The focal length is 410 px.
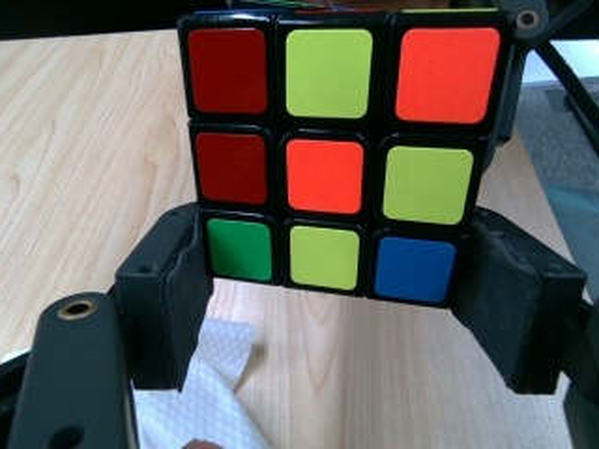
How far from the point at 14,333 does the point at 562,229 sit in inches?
13.20

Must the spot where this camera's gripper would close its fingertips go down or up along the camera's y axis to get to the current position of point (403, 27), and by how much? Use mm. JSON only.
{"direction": "up", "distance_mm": 33}

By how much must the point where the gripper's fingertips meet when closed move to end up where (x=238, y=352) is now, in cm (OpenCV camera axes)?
(-3.5, 5.8, 7.7)

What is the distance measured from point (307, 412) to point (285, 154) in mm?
133

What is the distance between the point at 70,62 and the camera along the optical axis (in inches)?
15.25

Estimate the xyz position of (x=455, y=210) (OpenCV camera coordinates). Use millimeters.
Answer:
(30, -3, 78)

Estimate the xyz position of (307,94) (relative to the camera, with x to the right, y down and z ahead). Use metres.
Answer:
(0.001, -0.024, 0.074)

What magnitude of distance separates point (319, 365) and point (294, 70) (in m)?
0.146

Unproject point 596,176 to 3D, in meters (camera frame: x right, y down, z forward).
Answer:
(0.758, -0.122, 1.056)

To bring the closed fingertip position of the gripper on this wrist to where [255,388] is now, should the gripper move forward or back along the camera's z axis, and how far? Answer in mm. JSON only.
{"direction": "forward", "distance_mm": 69}

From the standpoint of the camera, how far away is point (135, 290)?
2.73 inches

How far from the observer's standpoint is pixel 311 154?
7.8 centimetres

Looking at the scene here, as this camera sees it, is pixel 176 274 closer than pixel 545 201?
Yes

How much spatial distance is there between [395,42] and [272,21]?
2.1 centimetres

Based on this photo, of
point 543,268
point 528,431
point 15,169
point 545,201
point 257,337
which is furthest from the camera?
point 15,169

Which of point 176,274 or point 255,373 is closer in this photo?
point 176,274

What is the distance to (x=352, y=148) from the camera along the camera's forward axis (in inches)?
3.00

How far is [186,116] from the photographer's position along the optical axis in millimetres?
316

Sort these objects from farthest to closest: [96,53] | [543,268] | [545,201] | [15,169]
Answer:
[96,53] > [15,169] > [545,201] > [543,268]

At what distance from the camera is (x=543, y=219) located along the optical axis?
0.757ft

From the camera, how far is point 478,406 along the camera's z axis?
0.170 meters

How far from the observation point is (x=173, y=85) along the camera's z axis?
0.347 meters

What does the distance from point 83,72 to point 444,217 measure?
400 mm

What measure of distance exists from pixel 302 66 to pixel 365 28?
1.2cm

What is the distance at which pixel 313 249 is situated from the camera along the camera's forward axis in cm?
8.7

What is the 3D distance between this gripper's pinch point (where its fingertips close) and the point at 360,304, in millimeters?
102

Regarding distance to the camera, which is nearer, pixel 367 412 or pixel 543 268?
pixel 543 268
